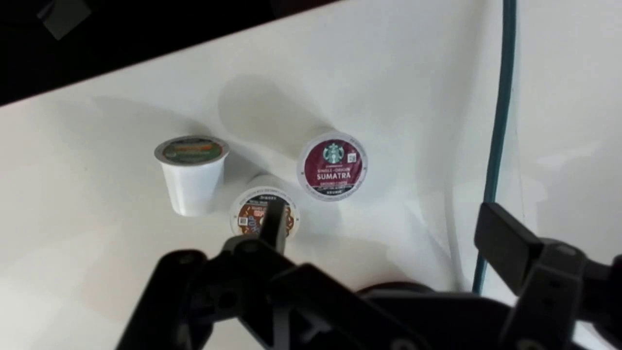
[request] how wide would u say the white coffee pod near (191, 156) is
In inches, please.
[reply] 1.6 in
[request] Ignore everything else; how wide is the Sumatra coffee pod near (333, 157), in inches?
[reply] 2.0 in
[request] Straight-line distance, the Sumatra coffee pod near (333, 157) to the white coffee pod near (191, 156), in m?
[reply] 0.099 m
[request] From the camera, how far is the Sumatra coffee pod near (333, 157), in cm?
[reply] 25.3 cm
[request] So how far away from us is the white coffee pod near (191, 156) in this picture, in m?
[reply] 0.248 m
